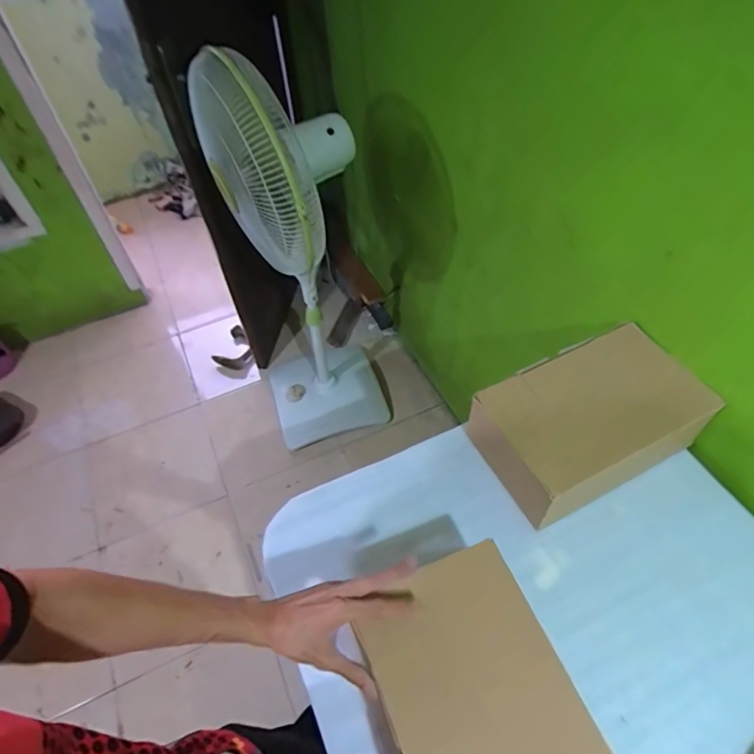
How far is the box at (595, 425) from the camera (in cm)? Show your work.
Opposite edges: (493, 472), (683, 366)
Real span ≈ 33.8 cm
Span in the image = √((683 - 493)² + (472 - 366)²) = 218 px
Focal length ≈ 510 px
Distance from the camera = focal length × real span / span in the image = 510 × 33.8 / 218 = 79.1 cm
